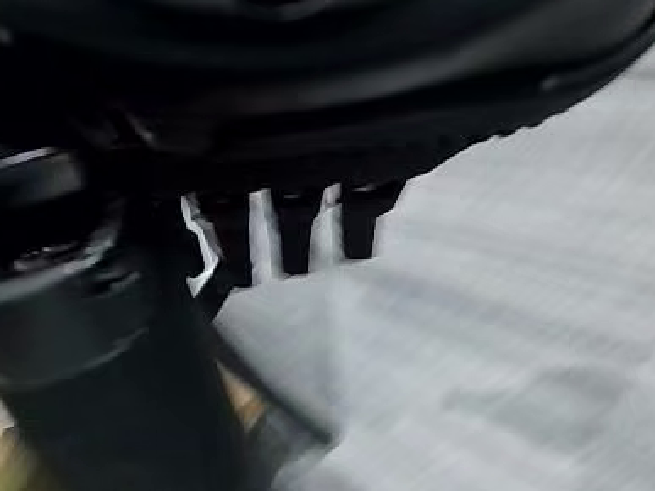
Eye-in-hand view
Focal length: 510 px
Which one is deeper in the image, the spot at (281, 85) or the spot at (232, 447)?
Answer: The spot at (232, 447) lies farther out.
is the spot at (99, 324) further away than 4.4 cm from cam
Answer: Yes.
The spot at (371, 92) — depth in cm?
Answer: Around 5.5 cm.
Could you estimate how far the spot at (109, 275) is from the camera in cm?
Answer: Looks like 5.8 cm.
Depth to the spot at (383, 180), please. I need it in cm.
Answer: Around 7.3 cm.
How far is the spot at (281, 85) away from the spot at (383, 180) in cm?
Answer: Looks like 2.4 cm.
